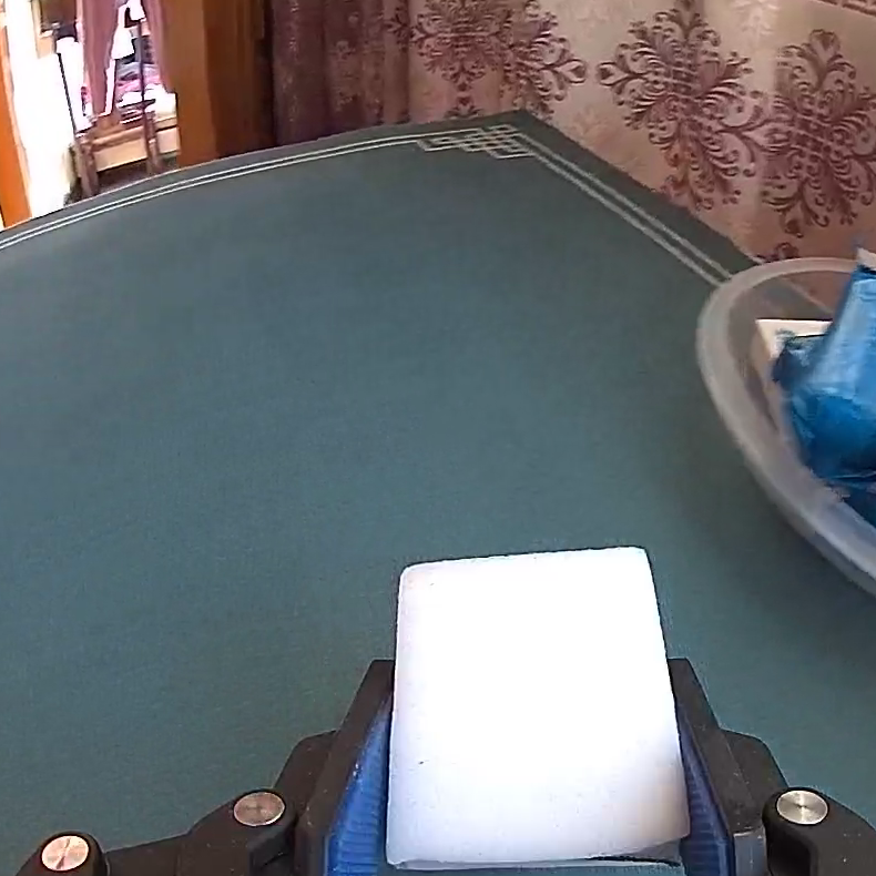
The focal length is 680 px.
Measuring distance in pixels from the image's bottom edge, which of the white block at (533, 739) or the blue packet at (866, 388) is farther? The blue packet
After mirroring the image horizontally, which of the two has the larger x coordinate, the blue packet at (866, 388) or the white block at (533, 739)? The white block
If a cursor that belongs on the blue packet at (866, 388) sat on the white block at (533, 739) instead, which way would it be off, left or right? Left
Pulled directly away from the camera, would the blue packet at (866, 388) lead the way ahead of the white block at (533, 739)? Yes
